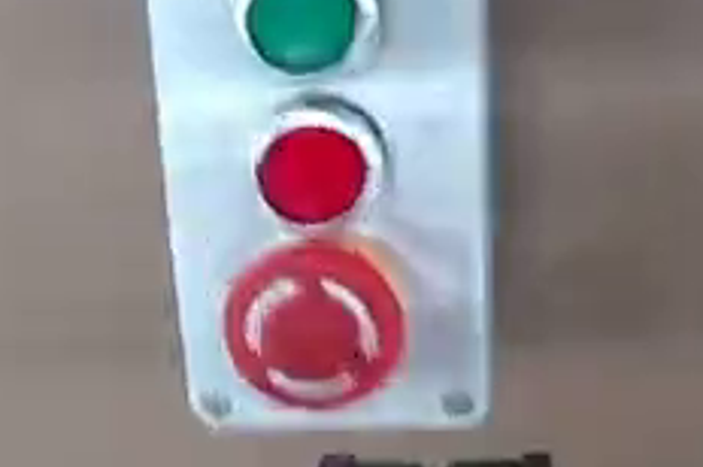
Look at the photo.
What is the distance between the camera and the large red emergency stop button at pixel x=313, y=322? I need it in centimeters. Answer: roughly 24.8cm
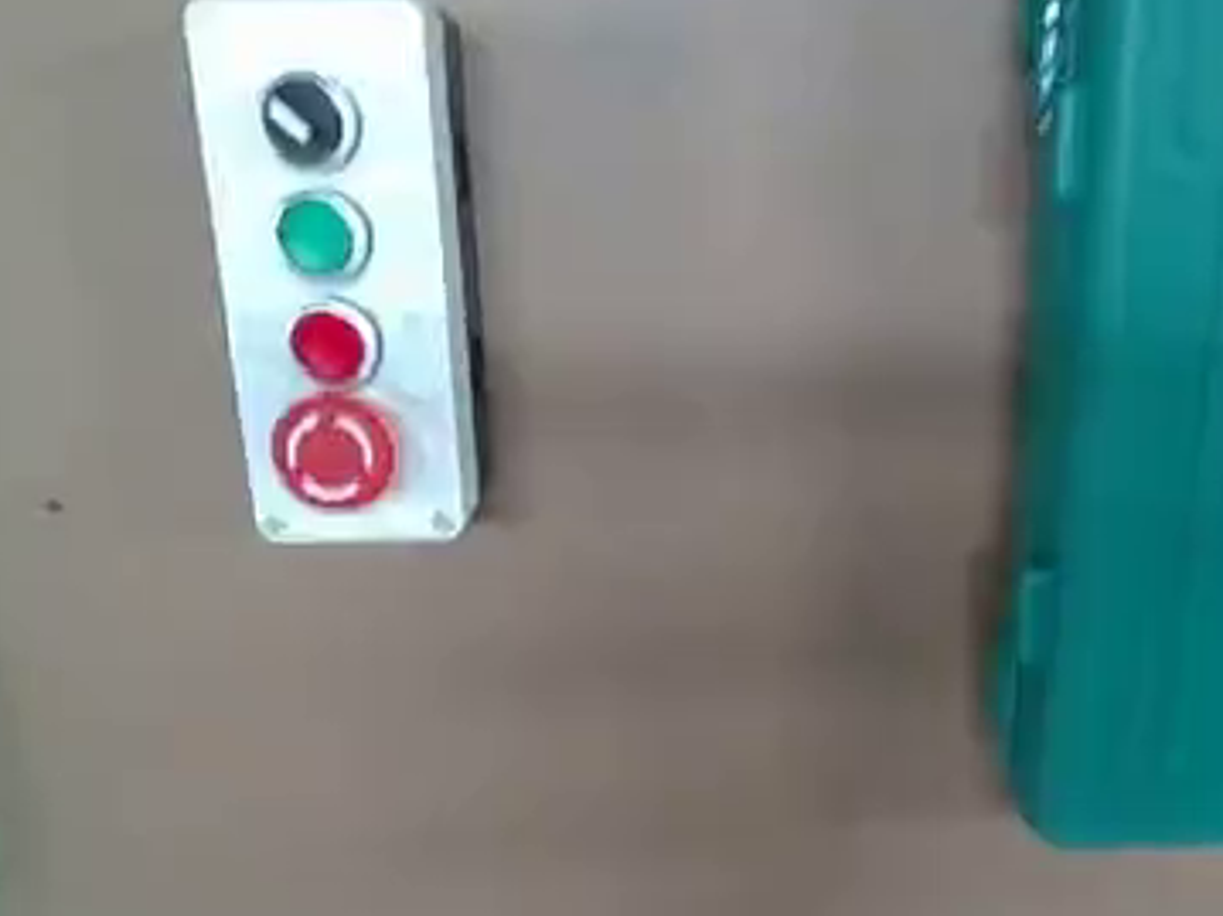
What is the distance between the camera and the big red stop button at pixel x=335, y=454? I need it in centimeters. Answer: roughly 42.0cm
